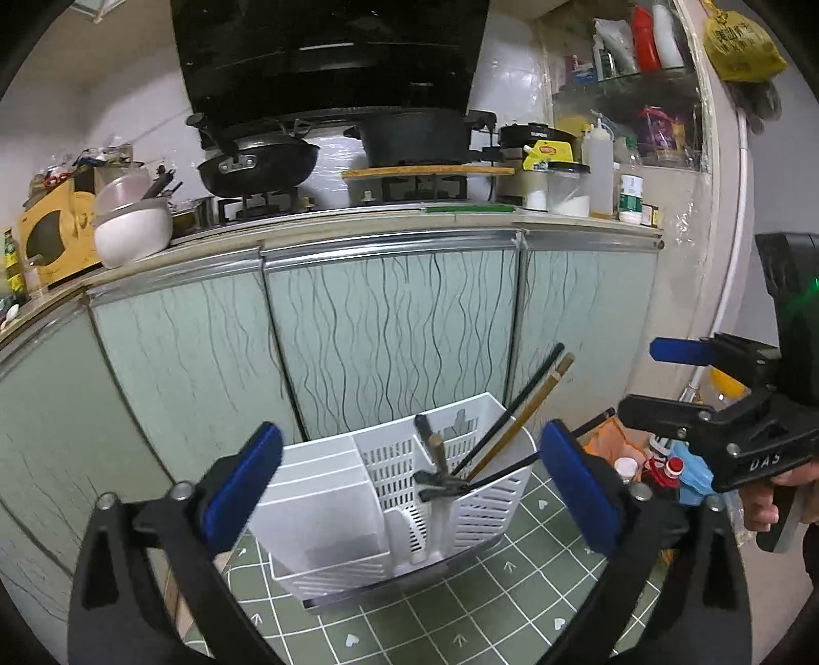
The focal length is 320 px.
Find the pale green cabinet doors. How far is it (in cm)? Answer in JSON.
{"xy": [389, 328], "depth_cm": 55.9}
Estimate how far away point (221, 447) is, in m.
0.609
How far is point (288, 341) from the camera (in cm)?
53.4
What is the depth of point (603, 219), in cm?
57.8
